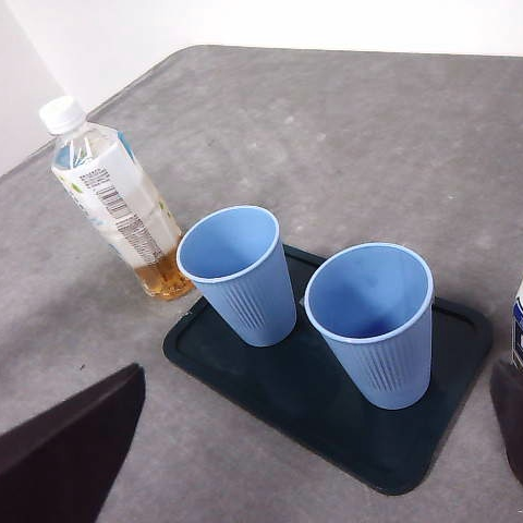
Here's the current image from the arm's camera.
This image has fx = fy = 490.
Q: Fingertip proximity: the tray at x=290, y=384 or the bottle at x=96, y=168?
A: The tray
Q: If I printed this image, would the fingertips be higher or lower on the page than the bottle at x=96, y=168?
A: Lower
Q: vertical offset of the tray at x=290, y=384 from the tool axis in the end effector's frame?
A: Down by 16.9 cm
